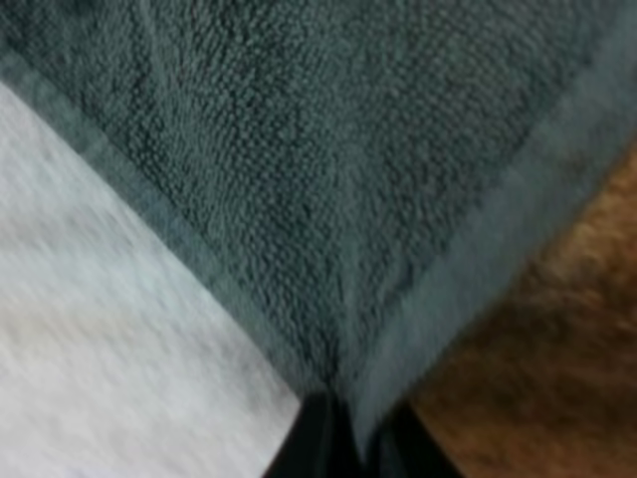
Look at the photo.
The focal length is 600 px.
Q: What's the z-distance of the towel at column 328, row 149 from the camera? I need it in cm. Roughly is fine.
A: 12 cm
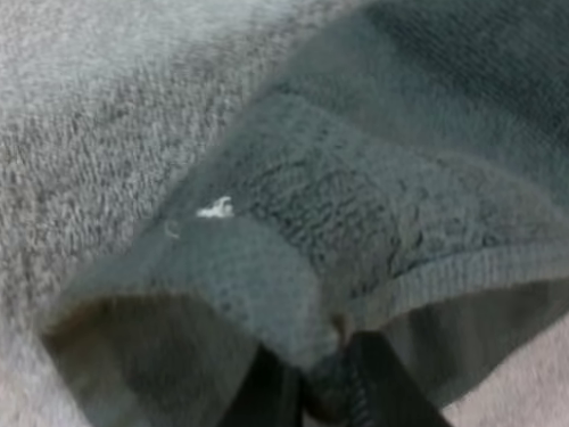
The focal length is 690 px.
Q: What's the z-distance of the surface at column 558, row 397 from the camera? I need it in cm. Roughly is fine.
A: 33 cm
